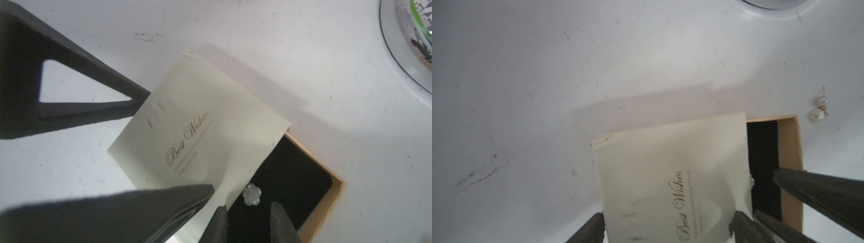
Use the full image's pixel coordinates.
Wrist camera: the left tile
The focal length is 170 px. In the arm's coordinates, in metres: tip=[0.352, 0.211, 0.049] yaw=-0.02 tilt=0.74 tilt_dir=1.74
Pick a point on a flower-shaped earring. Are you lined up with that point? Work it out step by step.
Flower-shaped earring: at (252, 194)
Where the gripper would land if it went straight down: (244, 200)
Error right in the picture ≈ 0.006 m
Error up in the picture ≈ 0.003 m
Picture right, in the arm's axes = (cos(yaw), sin(yaw)) = (cos(-0.02), sin(-0.02)) = (1.000, -0.020)
Picture up, in the arm's axes = (-sin(yaw), cos(yaw)) = (0.020, 1.000)
Move = error right × picture right + error up × picture up = 0.006 × (1.000, -0.020) + 0.003 × (0.020, 1.000) = (0.006, 0.003) m
Target = tip + move = (0.352, 0.211) + (0.006, 0.003) = (0.358, 0.214) m
Distance to move = √(0.006² + 0.003²) = 0.007 m
Lined up (within 0.02 m)? 0.007 < 0.02, so yes
